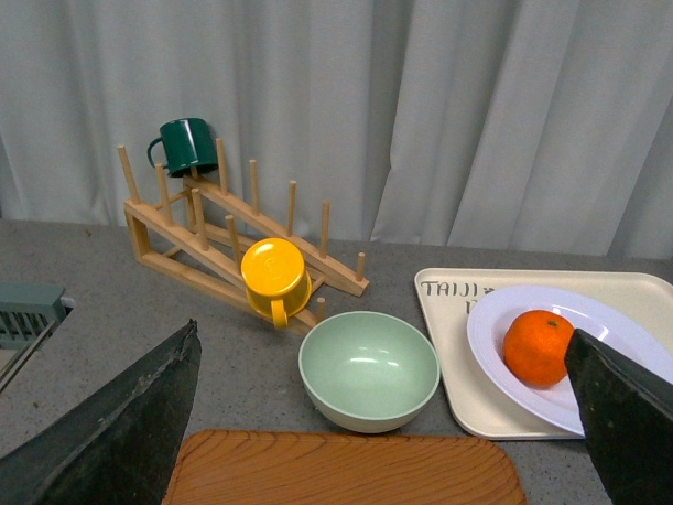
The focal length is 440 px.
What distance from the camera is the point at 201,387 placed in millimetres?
450

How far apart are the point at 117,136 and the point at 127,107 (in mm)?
48

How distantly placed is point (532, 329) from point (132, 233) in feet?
1.687

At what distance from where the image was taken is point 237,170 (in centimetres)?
66.6

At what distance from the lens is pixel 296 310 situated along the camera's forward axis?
0.492 metres

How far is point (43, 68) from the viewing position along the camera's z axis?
1.951ft

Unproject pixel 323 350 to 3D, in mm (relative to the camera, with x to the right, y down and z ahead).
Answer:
(-14, 101, 455)

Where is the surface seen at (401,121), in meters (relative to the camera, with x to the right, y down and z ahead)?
(0.088, -0.176, 0.597)

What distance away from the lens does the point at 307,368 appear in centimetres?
42.3

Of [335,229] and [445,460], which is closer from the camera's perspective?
[445,460]

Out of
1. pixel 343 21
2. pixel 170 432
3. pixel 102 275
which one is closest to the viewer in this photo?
pixel 170 432

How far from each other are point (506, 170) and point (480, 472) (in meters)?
0.424

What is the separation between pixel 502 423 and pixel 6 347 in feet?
2.000

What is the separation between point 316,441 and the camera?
0.390m

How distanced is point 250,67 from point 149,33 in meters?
0.135

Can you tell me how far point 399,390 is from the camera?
1.469 ft

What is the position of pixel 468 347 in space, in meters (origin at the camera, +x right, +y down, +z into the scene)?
(0.157, 0.113, 0.518)

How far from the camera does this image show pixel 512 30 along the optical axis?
0.537 metres

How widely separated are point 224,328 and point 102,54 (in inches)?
15.79

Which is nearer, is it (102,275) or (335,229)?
(102,275)

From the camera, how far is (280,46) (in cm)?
57.3

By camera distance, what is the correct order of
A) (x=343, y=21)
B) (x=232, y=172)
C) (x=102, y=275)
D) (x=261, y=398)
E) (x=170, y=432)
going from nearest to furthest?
(x=170, y=432)
(x=261, y=398)
(x=343, y=21)
(x=102, y=275)
(x=232, y=172)

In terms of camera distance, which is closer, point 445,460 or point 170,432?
point 170,432
